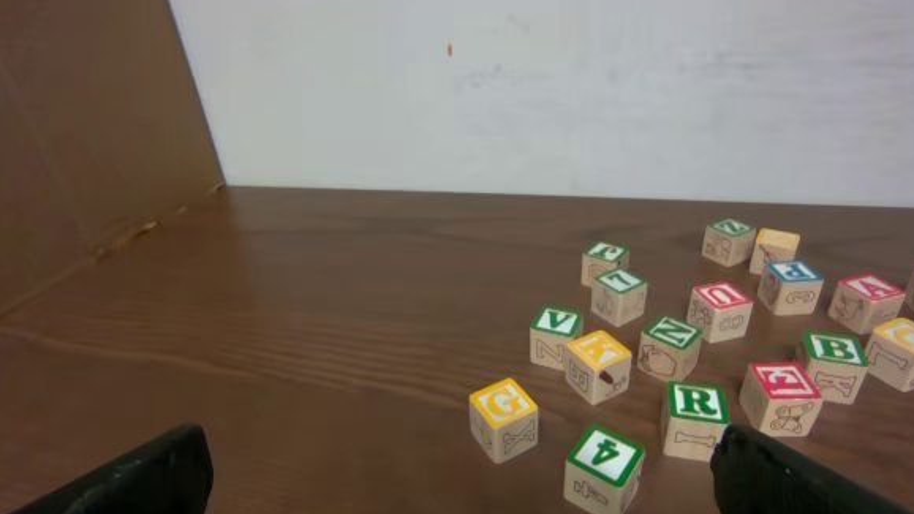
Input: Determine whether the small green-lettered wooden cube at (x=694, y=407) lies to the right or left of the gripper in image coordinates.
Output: right
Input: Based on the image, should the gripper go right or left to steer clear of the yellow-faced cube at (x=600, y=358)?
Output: left
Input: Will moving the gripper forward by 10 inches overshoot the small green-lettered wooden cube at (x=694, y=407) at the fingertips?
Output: Yes.
